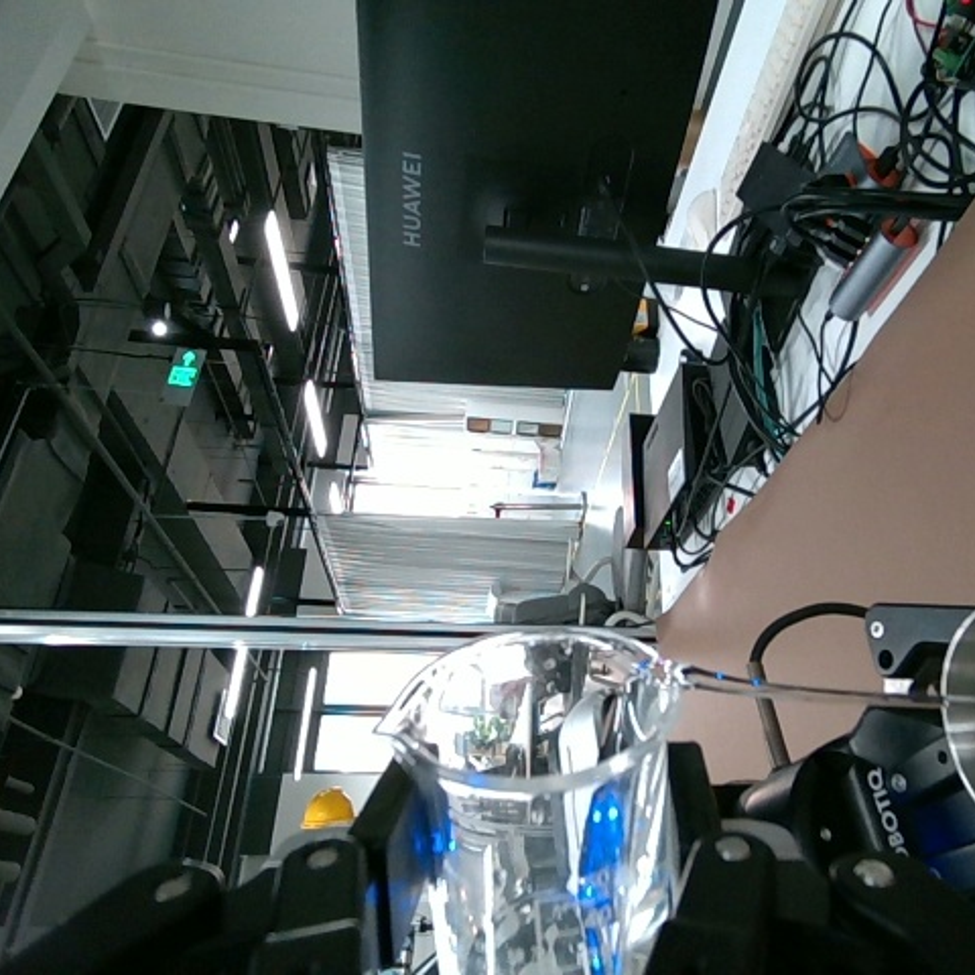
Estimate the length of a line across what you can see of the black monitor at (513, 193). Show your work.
Actual span ≈ 31.1 cm
Endpoints: (368, 193), (669, 193)
Span in the image = 669 − 368 = 301 px
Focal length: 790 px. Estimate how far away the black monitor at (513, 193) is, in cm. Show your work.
Distance from the camera = focal length × actual span / span in the image = 790 × 31.1 / 301 = 81.6 cm
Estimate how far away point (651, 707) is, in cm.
14.8
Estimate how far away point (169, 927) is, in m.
0.099
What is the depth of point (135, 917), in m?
0.100
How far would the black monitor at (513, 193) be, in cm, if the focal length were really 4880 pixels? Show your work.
Distance from the camera = focal length × actual span / span in the image = 4880 × 31.1 / 301 = 504.2 cm
